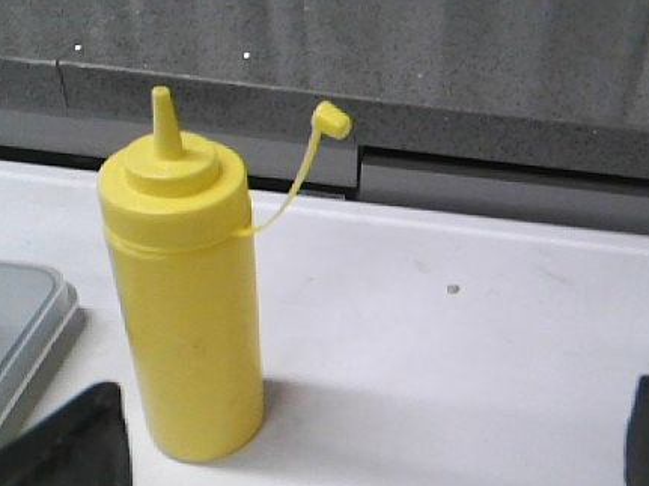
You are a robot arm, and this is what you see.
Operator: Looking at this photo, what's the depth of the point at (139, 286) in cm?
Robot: Its depth is about 31.6cm.
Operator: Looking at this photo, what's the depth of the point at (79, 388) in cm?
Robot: Its depth is about 43.7cm.
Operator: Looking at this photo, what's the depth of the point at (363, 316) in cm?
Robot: Its depth is about 48.6cm.
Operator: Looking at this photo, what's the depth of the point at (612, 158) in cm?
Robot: Its depth is about 51.5cm.
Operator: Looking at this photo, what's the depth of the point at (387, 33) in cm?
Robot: Its depth is about 62.3cm.
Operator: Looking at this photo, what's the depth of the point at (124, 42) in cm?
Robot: Its depth is about 58.9cm.
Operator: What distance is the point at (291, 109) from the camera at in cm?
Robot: 54.3cm or so.
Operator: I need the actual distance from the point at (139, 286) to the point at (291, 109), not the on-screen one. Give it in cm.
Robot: Around 26.0cm.
